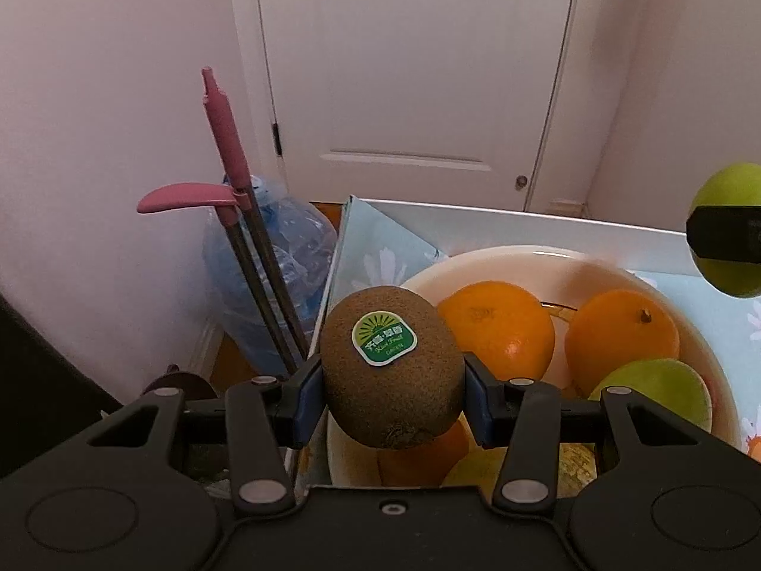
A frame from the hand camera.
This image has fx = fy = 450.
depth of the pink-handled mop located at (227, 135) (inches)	13.4
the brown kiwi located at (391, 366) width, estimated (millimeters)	42
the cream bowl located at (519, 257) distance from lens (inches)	9.5
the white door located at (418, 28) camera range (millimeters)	992
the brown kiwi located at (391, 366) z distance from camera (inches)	4.9
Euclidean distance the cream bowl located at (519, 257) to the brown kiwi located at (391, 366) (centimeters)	14.1
